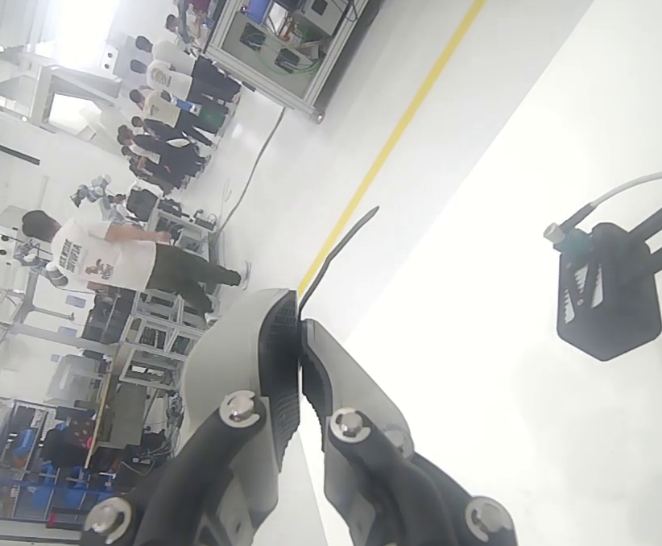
1. Quick one: depth of the spot at [108, 105]? No need to be exact.
5.7 m
2. Distance of the spot at [142, 6] relative to the spot at [33, 123]? No need to be exact.
2.2 m
3. Give me the difference in range between the spot at [142, 6] and the spot at [274, 162], the first being farther. No need to be exact.
1.5 m
4. Compared to the spot at [496, 188], how much farther from the lens is the spot at [33, 123]? No need to be exact.
4.9 m
5. From the camera's point of view, is the spot at [178, 216] or the spot at [440, 156] farther away?
the spot at [178, 216]
